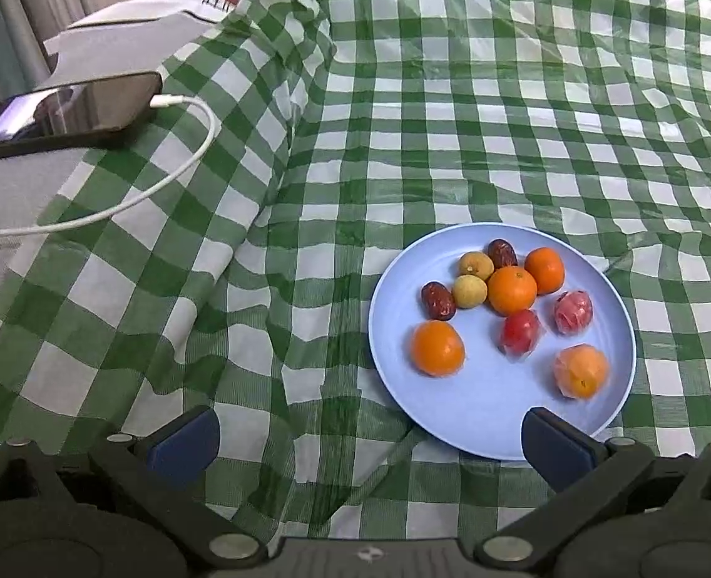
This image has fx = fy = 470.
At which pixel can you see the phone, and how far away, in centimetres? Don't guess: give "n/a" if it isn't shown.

64,115, 26.5 cm

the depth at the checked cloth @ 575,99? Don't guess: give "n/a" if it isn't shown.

about 51.8 cm

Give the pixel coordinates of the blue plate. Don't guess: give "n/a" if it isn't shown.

617,311

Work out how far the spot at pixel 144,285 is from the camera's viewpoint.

about 25.3 cm

